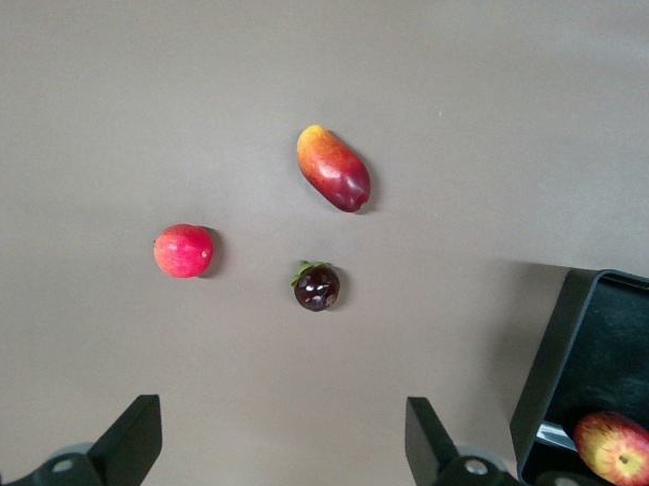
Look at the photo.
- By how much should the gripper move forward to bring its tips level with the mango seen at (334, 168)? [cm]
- 35 cm
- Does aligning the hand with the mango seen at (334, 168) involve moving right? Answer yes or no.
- Yes
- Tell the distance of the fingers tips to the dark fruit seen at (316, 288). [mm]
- 363 mm
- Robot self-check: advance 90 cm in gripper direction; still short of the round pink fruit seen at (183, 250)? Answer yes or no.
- No
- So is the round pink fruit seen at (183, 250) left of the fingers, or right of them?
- Left
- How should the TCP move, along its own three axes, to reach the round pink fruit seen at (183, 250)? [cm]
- Left by 16 cm / up by 4 cm / forward by 40 cm
